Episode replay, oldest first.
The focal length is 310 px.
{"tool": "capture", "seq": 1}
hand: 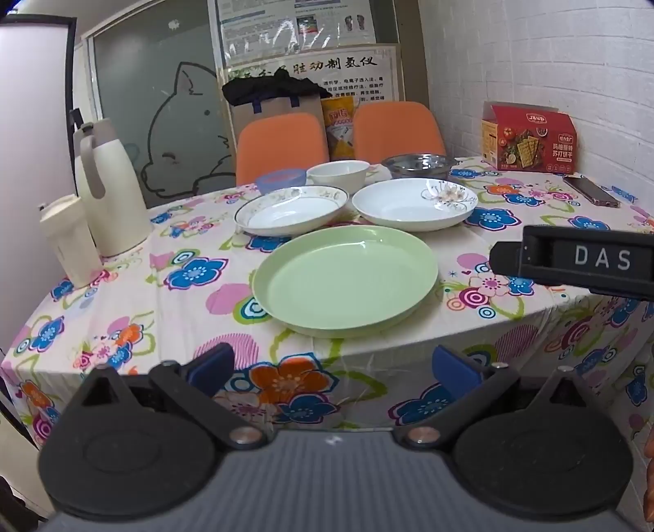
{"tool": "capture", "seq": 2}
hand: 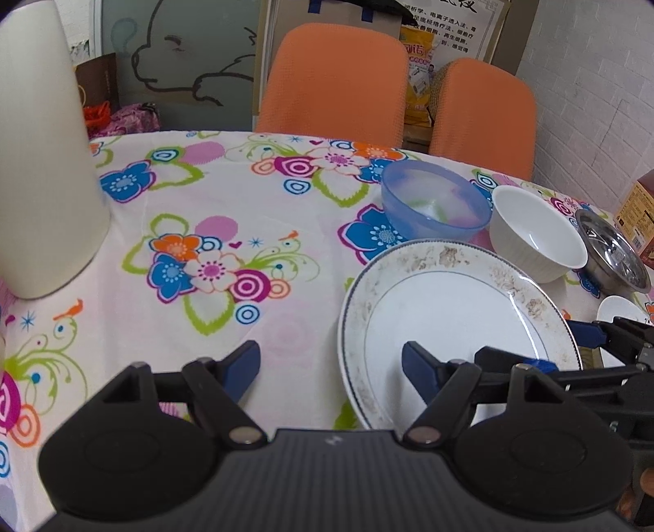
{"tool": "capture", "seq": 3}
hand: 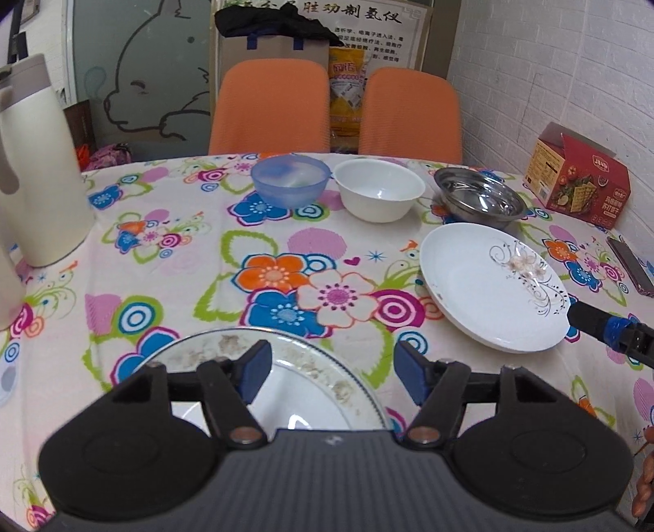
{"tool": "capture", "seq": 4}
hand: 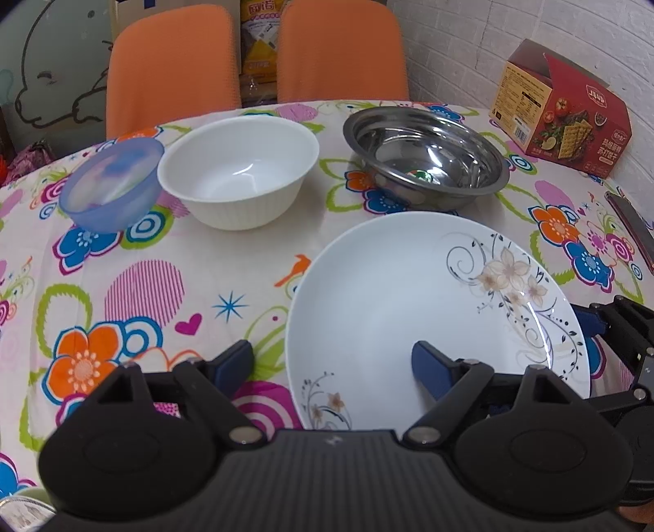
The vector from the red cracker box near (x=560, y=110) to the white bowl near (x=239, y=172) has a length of 40.2 centimetres.
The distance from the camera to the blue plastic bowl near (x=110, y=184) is 20.8 centimetres.
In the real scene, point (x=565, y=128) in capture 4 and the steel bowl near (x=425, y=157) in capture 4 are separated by 25.9 centimetres, point to point.
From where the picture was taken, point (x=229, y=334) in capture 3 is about 19.4 centimetres away.
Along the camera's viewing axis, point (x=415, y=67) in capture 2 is 91.5 centimetres out.
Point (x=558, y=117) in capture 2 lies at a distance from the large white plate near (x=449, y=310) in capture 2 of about 107.3 centimetres.
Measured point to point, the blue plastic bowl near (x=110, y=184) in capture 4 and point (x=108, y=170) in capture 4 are 1.4 centimetres apart.
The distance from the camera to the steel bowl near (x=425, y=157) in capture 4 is 25.9 centimetres.
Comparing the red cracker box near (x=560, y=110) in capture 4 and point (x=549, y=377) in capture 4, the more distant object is the red cracker box near (x=560, y=110) in capture 4.
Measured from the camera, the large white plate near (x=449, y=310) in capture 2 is 20.1 centimetres away.
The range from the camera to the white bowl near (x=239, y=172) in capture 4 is 23.5 centimetres.
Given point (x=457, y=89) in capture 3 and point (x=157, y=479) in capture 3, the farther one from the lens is point (x=457, y=89) in capture 3.
